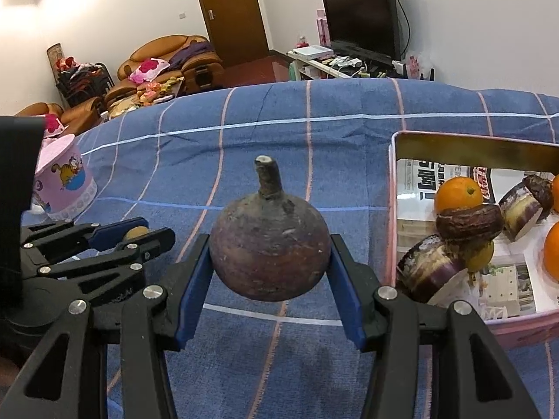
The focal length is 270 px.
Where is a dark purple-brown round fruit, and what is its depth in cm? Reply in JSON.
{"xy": [269, 246], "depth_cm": 9.0}
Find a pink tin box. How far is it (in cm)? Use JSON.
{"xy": [482, 140], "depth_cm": 16.3}
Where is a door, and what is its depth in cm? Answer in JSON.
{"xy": [230, 3], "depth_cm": 358.7}
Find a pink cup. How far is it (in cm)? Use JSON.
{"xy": [67, 183], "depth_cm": 25.8}
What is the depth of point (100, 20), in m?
3.055
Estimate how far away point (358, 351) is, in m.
0.115
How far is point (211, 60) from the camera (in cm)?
298.8
